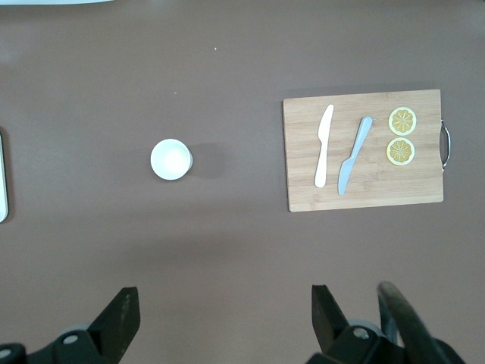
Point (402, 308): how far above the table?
53.3 cm
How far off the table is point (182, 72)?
0.0 cm
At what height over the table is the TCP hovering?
47.7 cm
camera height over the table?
63.7 cm
